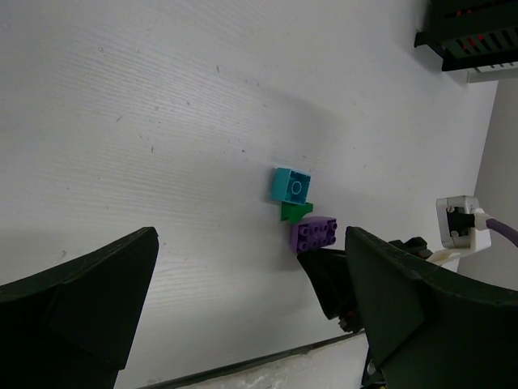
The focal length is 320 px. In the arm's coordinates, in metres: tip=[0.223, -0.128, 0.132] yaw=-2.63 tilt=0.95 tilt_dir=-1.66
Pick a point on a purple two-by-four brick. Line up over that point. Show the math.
Purple two-by-four brick: pixel (313, 232)
Spot straight below the gripper: (153, 201)
Gap right in the image ≈ 0.164 m
Gap up in the image ≈ -0.049 m
Image right, in the arm's axes = (cos(yaw), sin(yaw)) = (cos(-2.63), sin(-2.63)) = (-0.872, -0.490)
Image up, in the arm's axes = (-sin(yaw), cos(yaw)) = (0.490, -0.872)
Move = gap right × image right + gap up × image up = 0.164 × (-0.872, -0.490) + (-0.049) × (0.490, -0.872) = (-0.167, -0.038) m
Goal = tip + move = (0.223, -0.128) + (-0.167, -0.038) = (0.056, -0.166) m
Length of the move = √((-0.167)² + (-0.038)²) = 0.171 m
Already lined up (within 0.02 m)? 0.171 ≥ 0.02, so no
